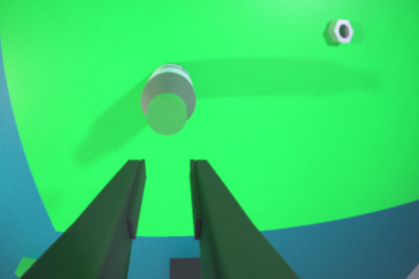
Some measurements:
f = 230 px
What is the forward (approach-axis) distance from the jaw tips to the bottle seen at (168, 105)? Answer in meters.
0.070m
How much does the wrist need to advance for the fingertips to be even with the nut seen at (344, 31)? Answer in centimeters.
20.2cm
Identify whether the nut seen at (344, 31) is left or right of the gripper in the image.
Right
